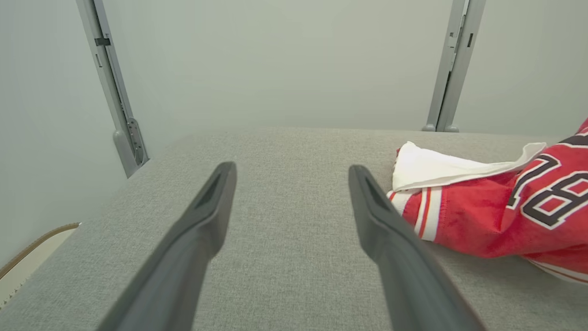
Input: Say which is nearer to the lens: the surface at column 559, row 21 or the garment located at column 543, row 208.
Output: The garment located at column 543, row 208, I think.
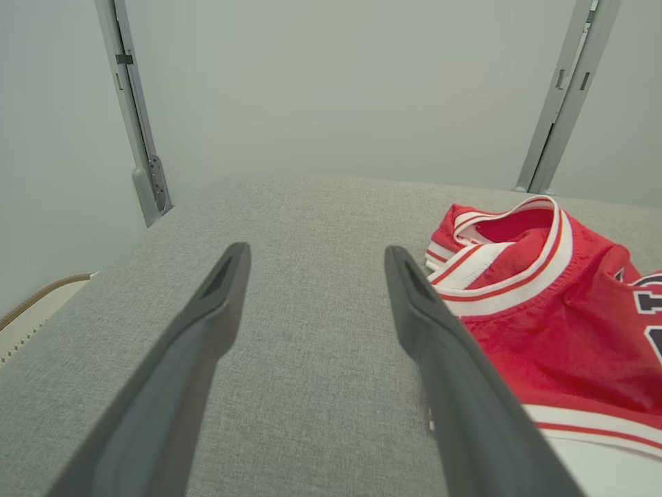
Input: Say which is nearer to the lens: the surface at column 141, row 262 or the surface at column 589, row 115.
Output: The surface at column 141, row 262, I think.
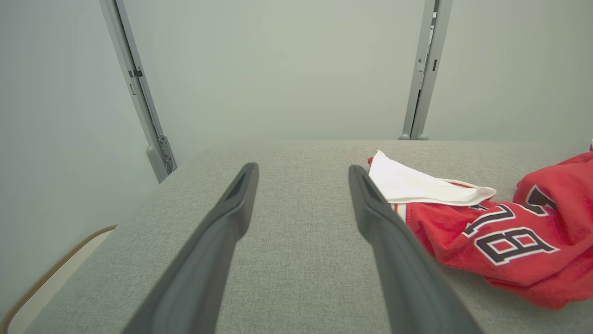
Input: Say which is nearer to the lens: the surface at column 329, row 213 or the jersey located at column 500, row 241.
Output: The jersey located at column 500, row 241, I think.
